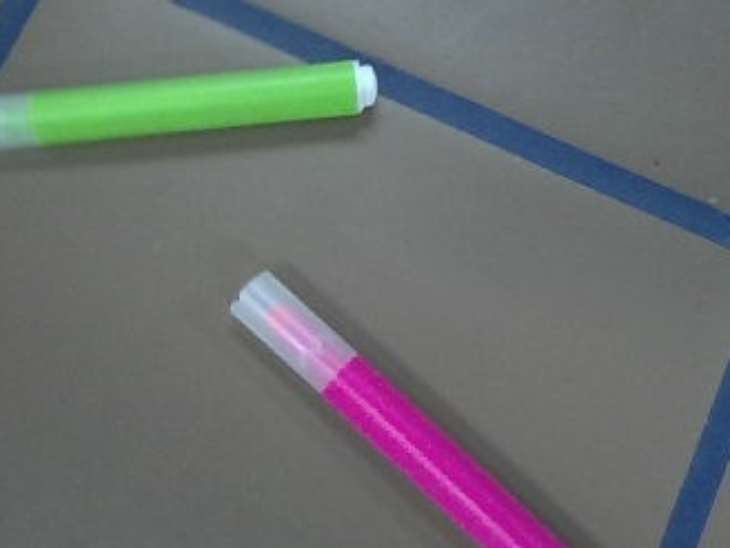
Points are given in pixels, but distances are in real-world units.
Straight-line distance, the spot at (236, 260) to the spot at (682, 396)? Answer: 13.2 cm.
Estimate the true distance between the spot at (677, 420) and the spot at (191, 464). Answer: 13.5 cm.
Compute the norm of the vector from the spot at (602, 89) to the spot at (371, 65). Answer: 7.0 cm.
